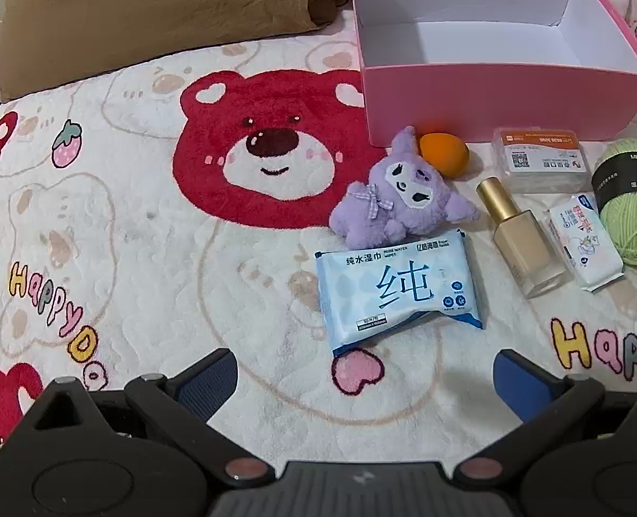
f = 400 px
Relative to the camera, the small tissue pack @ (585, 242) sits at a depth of 287 mm.
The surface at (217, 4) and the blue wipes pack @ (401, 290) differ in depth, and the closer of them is the blue wipes pack @ (401, 290).
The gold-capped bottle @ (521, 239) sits 298 mm from the camera.
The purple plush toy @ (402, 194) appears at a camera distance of 316 mm.
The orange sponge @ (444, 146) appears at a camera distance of 336 mm.
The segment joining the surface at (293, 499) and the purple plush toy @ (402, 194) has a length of 287 mm.
